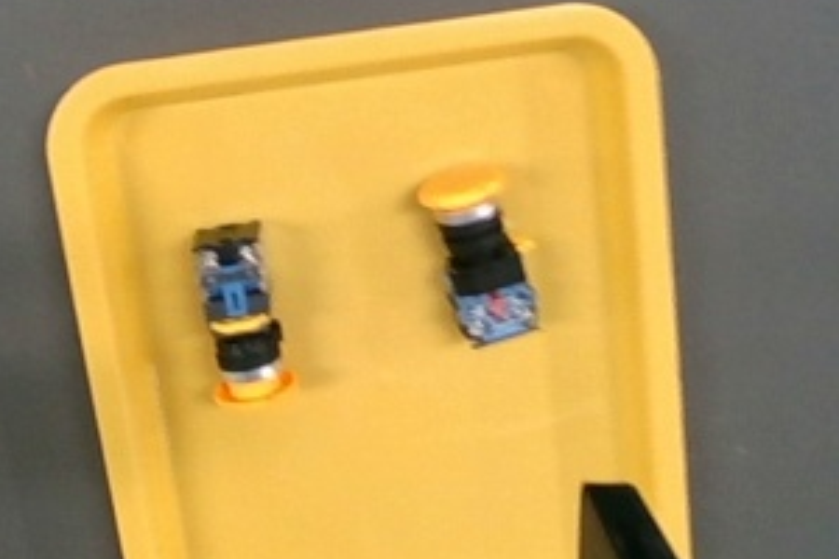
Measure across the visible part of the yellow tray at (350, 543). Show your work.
Real span ≈ 26.6 cm
Opposite edges: (98, 414), (675, 335)
Span in pixels = √((675 - 98)² + (414 - 335)²) = 582 px
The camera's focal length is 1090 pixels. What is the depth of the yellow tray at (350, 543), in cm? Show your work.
Distance from the camera = focal length × real span / span in pixels = 1090 × 26.6 / 582 = 49.8 cm
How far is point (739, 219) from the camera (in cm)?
51.6
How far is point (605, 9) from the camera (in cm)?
46.8
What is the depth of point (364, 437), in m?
0.527
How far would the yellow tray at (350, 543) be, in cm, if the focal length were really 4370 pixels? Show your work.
Distance from the camera = focal length × real span / span in pixels = 4370 × 26.6 / 582 = 199.7 cm
